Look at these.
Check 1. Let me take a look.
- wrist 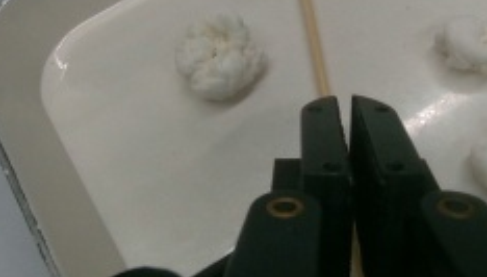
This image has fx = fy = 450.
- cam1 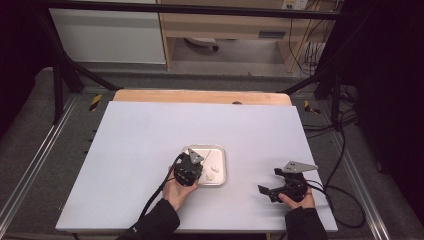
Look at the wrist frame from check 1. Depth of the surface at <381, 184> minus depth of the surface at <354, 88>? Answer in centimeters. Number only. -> -4.9
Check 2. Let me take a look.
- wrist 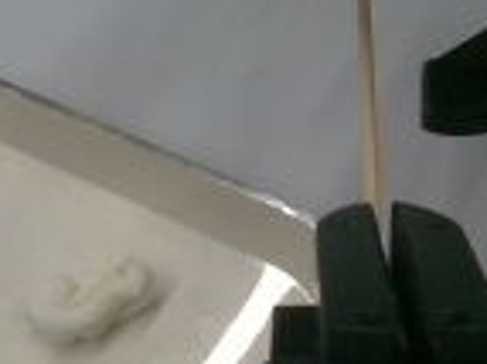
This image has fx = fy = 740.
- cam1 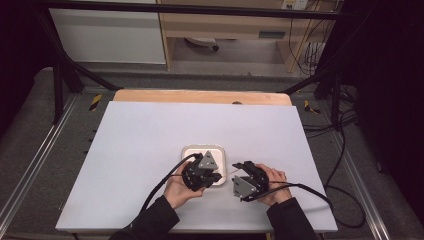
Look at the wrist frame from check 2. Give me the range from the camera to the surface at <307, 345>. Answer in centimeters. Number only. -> 8.3
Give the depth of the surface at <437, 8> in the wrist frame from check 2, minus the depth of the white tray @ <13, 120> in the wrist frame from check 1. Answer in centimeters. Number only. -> 9.5
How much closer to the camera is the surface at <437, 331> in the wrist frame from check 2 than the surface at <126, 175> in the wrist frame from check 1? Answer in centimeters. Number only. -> 4.8
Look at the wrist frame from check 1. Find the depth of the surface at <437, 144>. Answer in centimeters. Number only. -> 11.1
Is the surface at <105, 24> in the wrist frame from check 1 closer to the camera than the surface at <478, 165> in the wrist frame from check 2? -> yes
